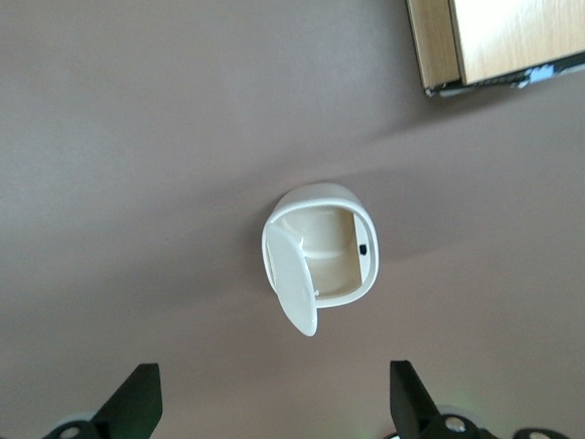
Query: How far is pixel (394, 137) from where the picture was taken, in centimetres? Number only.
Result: 53.6
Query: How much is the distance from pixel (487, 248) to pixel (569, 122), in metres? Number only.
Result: 0.203
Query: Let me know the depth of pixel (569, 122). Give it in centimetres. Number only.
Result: 51.5
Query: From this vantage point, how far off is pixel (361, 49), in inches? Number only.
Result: 20.0
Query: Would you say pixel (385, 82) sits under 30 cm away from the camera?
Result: No
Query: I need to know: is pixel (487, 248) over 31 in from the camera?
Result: No
